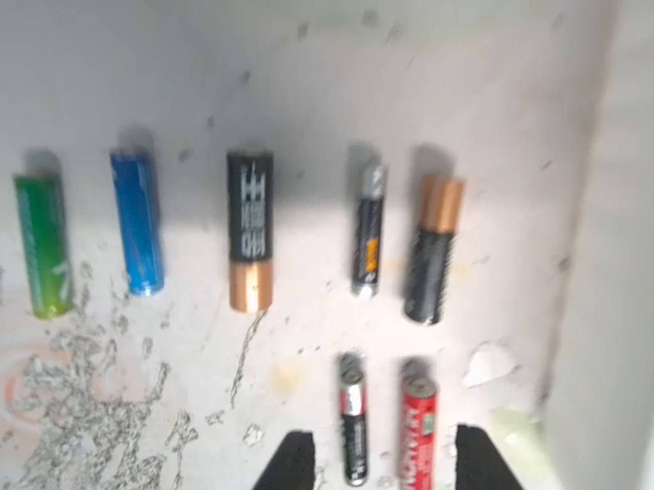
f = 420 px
The red battery at pixel (416, 474) lies to the gripper's right.
The left/right gap between the gripper fingers and the dark battery at pixel (249, 163) measures 4 cm to the left.
Only counting the approach direction, the red battery at pixel (416, 474) is forward of the fingertip plane by 3 cm.
As shown by the wrist cam, the gripper reaches the red battery at pixel (416, 474) in aim by moving down.
